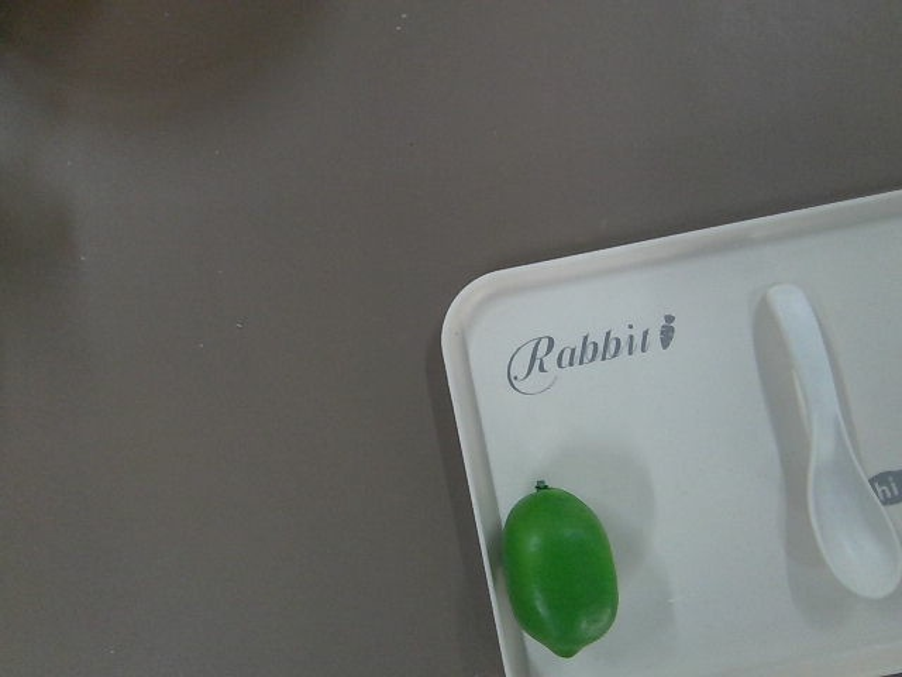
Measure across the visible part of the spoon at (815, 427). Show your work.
Real size ≈ 15.0 cm
Edges: (766, 295), (879, 597)
Size in pixels = sqrt((879 - 766)^2 + (597 - 295)^2) = 322 px
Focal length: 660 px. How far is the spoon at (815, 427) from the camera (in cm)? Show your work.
Distance = focal length * real size / size in pixels = 660 * 15.0 / 322 = 30.7 cm
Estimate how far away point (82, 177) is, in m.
0.345
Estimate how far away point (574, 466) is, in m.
0.323
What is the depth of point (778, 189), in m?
0.334
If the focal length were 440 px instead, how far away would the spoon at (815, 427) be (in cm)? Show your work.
Distance = focal length * real size / size in pixels = 440 * 15.0 / 322 = 20.5 cm
